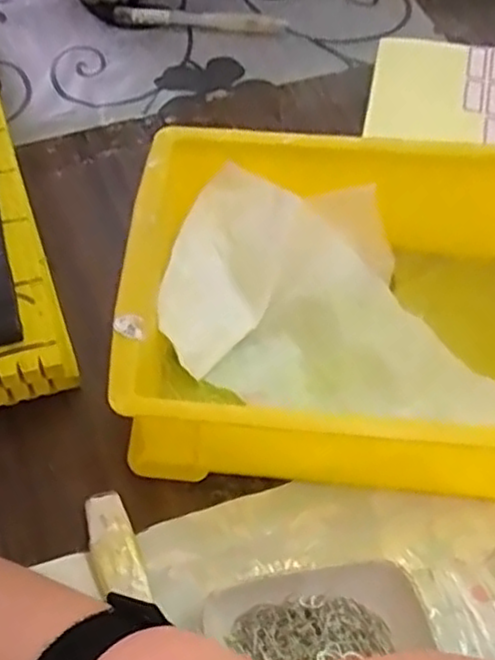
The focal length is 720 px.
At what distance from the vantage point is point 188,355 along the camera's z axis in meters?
0.393

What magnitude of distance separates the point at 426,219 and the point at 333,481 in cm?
16.4

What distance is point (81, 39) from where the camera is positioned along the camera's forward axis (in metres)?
0.583

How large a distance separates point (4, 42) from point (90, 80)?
88 mm

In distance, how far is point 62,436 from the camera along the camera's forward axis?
0.385 m

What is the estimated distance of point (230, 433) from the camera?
34.5 centimetres

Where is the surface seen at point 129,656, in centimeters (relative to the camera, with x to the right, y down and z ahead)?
(-3.6, 10.1, 20.7)

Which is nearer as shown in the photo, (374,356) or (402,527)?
(402,527)

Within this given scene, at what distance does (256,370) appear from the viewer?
40.0 centimetres

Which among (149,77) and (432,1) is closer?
(149,77)

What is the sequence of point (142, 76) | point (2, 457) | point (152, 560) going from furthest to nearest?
1. point (142, 76)
2. point (2, 457)
3. point (152, 560)

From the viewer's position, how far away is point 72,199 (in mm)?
477

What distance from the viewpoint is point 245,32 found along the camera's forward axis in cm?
58.9

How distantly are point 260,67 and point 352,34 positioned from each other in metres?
0.075

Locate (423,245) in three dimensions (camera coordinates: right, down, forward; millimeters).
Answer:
(99, -45, 455)

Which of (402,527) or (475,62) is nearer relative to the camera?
(402,527)

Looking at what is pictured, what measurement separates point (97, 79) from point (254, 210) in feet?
0.710

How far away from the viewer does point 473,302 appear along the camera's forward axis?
0.438 metres

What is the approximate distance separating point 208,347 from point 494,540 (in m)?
0.173

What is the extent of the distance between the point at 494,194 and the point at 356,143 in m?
0.082

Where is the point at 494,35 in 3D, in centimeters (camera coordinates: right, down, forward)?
(17.1, -20.3, 59.9)

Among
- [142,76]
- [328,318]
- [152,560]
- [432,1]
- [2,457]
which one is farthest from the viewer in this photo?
[432,1]

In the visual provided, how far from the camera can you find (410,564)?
0.342 metres
